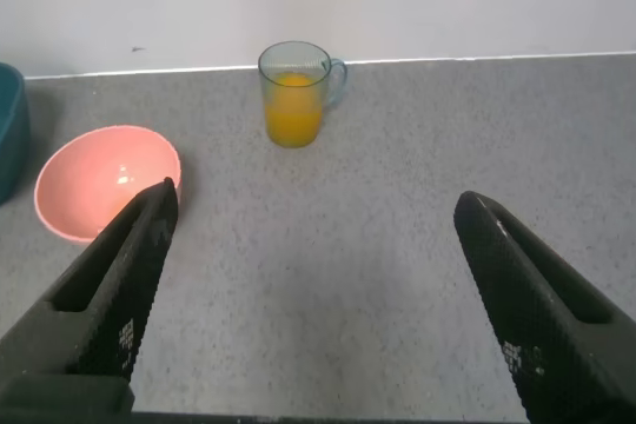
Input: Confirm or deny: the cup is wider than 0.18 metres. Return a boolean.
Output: False
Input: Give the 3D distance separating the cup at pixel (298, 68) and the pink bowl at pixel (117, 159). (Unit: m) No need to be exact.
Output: Going straight from the cup at pixel (298, 68) to the pink bowl at pixel (117, 159) covers 0.24 metres.
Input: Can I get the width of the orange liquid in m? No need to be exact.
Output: To grasp the orange liquid, the gripper must open about 0.07 metres.
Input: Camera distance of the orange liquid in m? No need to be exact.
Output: The range from the camera to the orange liquid is 0.44 metres.
